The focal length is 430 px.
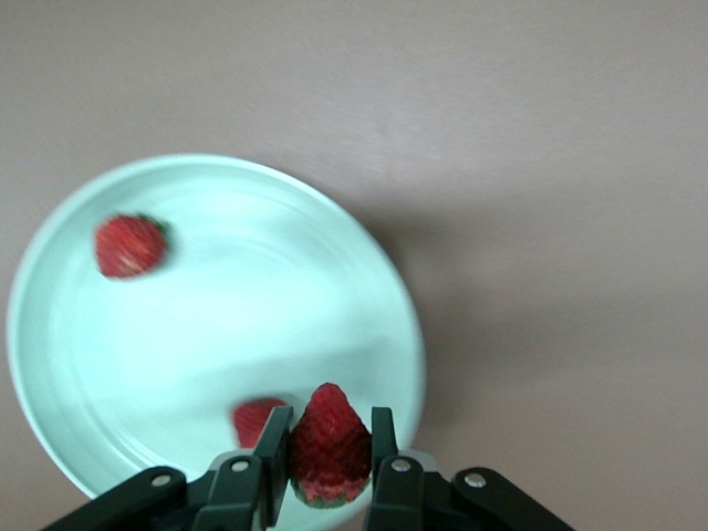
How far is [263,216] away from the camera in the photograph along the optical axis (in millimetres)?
200

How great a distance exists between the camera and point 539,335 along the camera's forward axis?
0.711 ft

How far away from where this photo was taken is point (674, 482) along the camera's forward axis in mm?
227

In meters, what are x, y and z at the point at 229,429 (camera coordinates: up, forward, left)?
(-0.084, 0.225, 0.067)

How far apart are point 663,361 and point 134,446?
10.95 inches

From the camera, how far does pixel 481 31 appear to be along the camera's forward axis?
7.61 inches

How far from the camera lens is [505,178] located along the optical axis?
0.204 m

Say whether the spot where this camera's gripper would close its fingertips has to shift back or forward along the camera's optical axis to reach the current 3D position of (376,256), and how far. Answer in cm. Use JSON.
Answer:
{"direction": "forward", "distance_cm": 2.6}

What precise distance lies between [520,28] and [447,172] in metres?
0.071

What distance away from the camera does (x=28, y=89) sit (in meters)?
0.209

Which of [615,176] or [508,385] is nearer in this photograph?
[615,176]

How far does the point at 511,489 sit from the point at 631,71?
0.189 metres

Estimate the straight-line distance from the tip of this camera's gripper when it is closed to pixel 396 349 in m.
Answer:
0.055

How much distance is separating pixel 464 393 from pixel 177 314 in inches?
6.01

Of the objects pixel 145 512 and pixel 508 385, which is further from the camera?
pixel 508 385

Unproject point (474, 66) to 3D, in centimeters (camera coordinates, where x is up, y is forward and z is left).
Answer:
(9.4, 19.6, -5.4)

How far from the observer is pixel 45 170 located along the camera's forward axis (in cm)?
21.6

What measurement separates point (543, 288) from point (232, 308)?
155 mm

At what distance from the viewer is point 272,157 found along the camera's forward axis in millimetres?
208

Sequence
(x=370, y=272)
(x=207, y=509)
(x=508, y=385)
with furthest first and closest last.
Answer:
(x=508, y=385)
(x=370, y=272)
(x=207, y=509)

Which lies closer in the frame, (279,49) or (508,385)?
(279,49)

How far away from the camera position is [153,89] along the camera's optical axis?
0.205 meters

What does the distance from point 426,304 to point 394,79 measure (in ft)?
0.358

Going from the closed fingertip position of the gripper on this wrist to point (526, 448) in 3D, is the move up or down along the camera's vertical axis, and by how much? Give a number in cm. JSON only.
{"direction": "down", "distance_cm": 3.3}

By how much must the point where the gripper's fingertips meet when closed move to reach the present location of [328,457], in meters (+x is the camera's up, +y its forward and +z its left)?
(0.004, -0.031, -0.001)

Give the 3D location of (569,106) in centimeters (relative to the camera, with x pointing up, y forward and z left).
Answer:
(7.6, 19.7, -9.8)

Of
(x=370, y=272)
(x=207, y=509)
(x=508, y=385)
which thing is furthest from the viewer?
(x=508, y=385)
